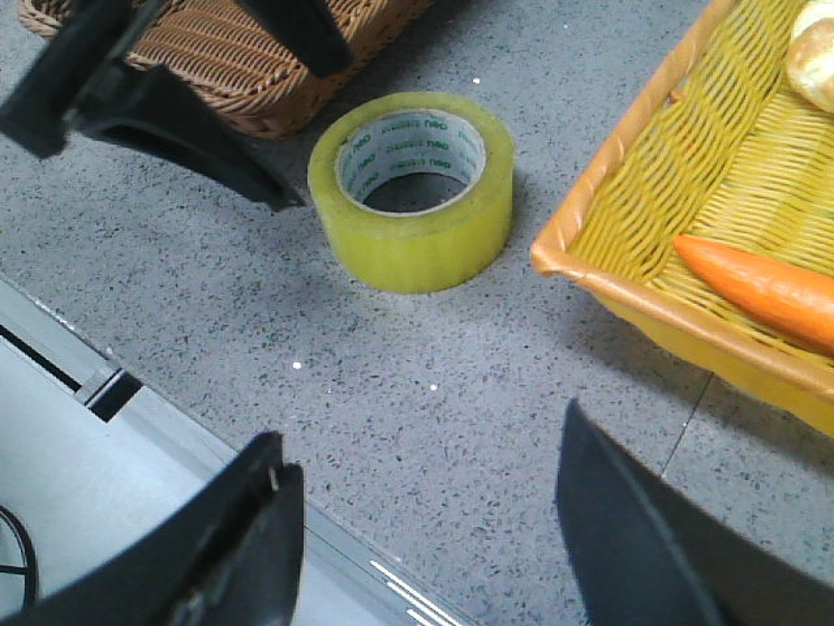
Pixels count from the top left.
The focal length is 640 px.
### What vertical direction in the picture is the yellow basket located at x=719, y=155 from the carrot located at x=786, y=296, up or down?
up

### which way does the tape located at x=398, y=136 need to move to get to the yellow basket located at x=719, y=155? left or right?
right

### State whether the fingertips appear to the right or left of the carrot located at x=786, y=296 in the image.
left

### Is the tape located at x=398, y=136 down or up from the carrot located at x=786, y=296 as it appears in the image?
up

